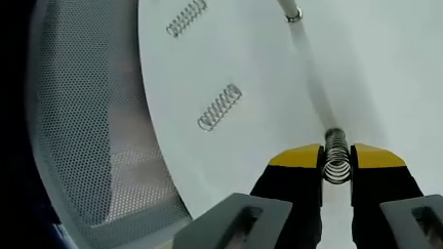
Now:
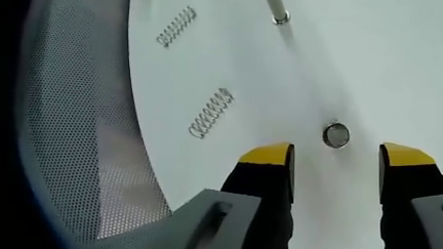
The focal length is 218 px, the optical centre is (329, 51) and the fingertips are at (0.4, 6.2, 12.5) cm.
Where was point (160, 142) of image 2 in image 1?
[169, 132]
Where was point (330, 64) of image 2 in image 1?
[339, 67]
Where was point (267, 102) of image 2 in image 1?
[274, 102]
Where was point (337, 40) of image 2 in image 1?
[348, 42]
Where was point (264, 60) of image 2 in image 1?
[273, 59]
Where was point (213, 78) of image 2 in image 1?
[222, 72]
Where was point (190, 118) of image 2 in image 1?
[199, 111]
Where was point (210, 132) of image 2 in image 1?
[218, 126]
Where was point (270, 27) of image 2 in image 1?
[281, 23]
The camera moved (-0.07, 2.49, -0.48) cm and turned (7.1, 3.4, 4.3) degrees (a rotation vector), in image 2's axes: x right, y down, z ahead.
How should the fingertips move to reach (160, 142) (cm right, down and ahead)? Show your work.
In image 1: (169, 132)
Lens distortion: large, but it mostly cancels out here
Corrected for the turn = (169, 132) rotated by (-7.1, -3.4, -4.3) degrees = (146, 183)
Disparity in y = 183 − 142 = 41 px
Pixels from centre = 183 − 51 = 132 px
Depth = (focal length × move down − pixels from centre × move ahead) / disparity = (218 × 2.49 − 132 × (-0.48)) / 41 = (542.82 − (-63.36)) / 41 = 606.18 / 41 = 14.8 cm
Right of the camera ≈ -16.2 cm
Down from the camera ≈ 8.8 cm
From the fingertips = (right, down, depth) − fingertips = (-16.2, 8.8, 14.8) − (0.4, 6.2, 12.5) = (-16.6, 2.6, 2.3) cm
Would the fingertips close on that exact spot? no
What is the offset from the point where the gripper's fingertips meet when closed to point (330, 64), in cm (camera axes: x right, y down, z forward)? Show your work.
In image 1: (339, 67)
Lens distortion: small
Corrected for the turn = (339, 67) rotated by (-7.1, -3.4, -4.3) degrees = (328, 94)
Disparity in y = 94 − 64 = 30 px
Pixels from centre = 94 − 51 = 43 px
Depth = (focal length × move down − pixels from centre × move ahead) / disparity = (218 × 2.49 − 43 × (-0.48)) / 30 = (542.82 − (-20.64)) / 30 = 563.46 / 30 = 18.8 cm
Right of the camera = (x − centre x) × depth / focal length = (330 − 329) × 18.8 / 218 = 0.1 cm
Down from the camera = (y − centre y) × depth / focal length = (64 − 51) × 18.8 / 218 = 1.1 cm
From the fingertips = (right, down, depth) − fingertips = (0.1, 1.1, 18.8) − (0.4, 6.2, 12.5) = (-0.3, -5.1, 6.3) cm
Would the fingertips close on that exact spot? no
